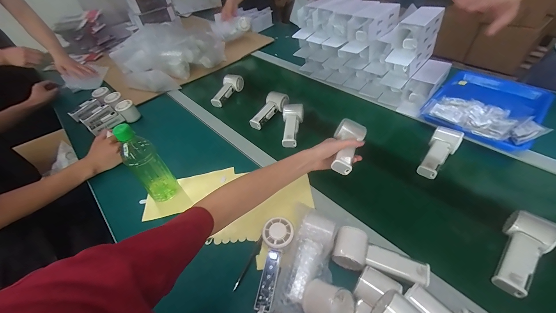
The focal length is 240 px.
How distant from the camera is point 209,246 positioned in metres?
0.49

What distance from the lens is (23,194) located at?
21.31 inches

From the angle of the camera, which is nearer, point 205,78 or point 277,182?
point 277,182

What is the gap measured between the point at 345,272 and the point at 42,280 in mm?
405

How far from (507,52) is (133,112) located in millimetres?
2805

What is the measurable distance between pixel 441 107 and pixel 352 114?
35.9 cm

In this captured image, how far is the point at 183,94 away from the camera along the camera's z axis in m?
0.93

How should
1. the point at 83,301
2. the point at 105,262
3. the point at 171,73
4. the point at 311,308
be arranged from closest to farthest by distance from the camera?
the point at 83,301, the point at 105,262, the point at 311,308, the point at 171,73

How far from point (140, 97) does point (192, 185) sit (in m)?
0.51

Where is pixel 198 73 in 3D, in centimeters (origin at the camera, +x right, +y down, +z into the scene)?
(-34.1, -35.8, 103.1)

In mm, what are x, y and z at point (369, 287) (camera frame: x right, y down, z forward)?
(139, 199, 364)

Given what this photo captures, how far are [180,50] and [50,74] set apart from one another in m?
0.73

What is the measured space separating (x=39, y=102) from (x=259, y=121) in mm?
847

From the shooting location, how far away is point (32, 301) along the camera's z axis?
0.560 feet

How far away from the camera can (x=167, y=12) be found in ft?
4.23

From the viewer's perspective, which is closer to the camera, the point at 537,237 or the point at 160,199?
the point at 537,237

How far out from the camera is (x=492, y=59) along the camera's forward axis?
2.13 m

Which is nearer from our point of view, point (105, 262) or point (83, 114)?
point (105, 262)

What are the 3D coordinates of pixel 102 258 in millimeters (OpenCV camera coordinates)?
(-165, 95, 225)

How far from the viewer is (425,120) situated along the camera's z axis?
701 millimetres

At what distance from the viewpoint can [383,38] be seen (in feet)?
2.63

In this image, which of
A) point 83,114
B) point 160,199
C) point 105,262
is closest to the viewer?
point 105,262

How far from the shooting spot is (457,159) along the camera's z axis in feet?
2.88
